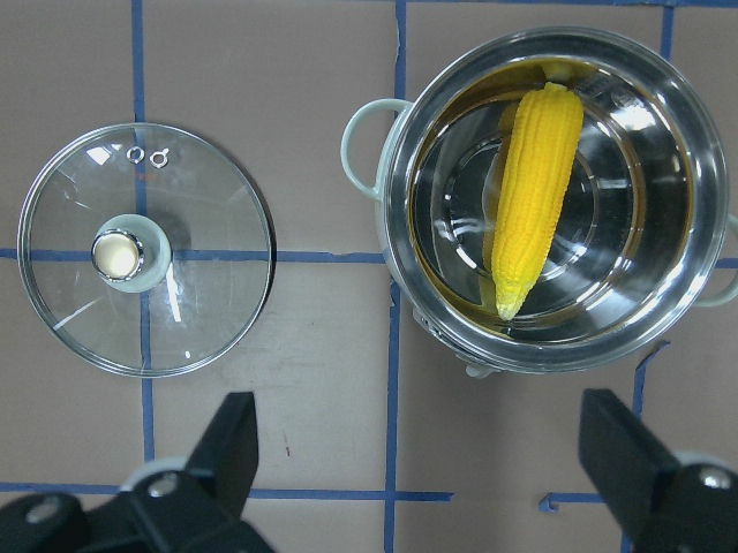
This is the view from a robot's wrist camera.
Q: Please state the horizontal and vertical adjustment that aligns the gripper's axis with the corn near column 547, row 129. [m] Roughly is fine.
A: 0.11 m to the right, then 0.09 m up
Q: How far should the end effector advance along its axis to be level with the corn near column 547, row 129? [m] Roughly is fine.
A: 0.28 m
